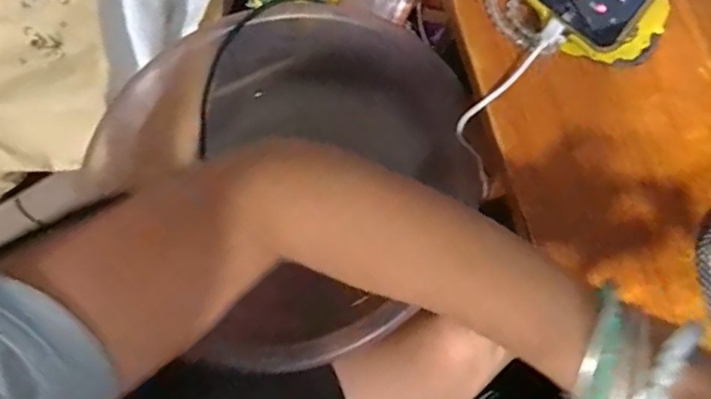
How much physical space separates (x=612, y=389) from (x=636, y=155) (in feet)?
0.636

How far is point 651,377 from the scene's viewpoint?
0.629ft

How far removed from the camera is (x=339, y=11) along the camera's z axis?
2.029 feet

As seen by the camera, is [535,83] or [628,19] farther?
[535,83]

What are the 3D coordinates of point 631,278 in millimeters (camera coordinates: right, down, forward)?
(167, 48, 322)

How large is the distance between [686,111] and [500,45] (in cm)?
13.4

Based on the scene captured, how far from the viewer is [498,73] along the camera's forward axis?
0.370 m

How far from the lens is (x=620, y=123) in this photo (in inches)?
13.76

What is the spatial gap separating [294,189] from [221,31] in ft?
1.350

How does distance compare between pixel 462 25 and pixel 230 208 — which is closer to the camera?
pixel 230 208

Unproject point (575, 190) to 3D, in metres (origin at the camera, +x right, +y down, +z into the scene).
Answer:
(0.140, -0.006, 0.341)

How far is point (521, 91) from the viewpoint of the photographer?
359 millimetres

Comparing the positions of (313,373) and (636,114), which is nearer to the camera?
(636,114)

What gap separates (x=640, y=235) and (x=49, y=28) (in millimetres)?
743

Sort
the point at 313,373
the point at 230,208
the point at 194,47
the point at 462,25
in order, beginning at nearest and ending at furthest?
the point at 230,208
the point at 462,25
the point at 313,373
the point at 194,47

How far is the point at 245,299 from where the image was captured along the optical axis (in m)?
0.568

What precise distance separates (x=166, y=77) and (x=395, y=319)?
1.139 ft

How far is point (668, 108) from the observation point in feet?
1.139

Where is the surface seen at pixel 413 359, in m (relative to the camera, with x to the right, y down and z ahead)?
(0.053, 0.137, 0.495)

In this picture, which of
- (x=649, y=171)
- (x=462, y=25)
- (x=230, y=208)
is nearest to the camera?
(x=230, y=208)

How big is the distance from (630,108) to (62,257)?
32.3 centimetres

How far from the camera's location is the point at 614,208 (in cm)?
33.4

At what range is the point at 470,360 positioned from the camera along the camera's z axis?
19.54 inches
